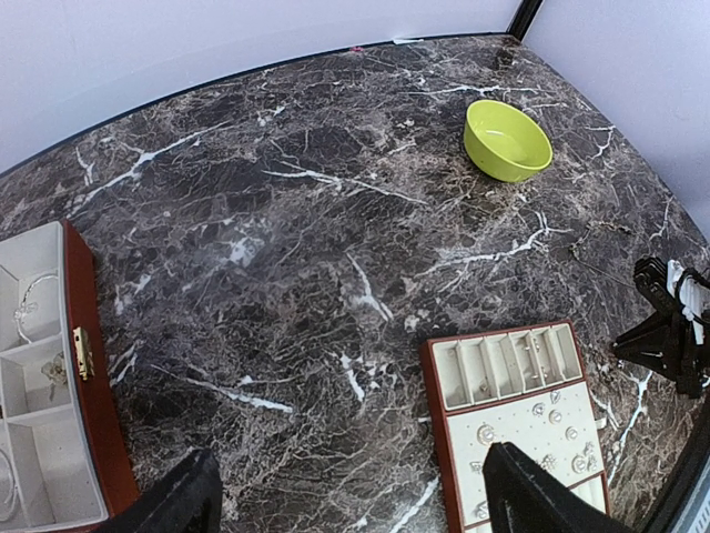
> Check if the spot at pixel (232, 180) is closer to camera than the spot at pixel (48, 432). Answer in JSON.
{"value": false}
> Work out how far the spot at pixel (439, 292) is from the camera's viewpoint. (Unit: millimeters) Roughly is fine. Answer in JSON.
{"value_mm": 338}
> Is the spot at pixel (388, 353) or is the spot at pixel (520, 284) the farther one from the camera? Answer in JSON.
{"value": "spot at pixel (520, 284)"}
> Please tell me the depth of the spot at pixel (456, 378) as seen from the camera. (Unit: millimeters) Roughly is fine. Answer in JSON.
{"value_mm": 287}
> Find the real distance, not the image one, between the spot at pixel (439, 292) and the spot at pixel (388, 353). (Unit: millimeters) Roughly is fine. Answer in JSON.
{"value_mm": 77}
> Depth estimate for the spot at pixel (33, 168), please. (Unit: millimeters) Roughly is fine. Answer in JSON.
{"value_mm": 329}
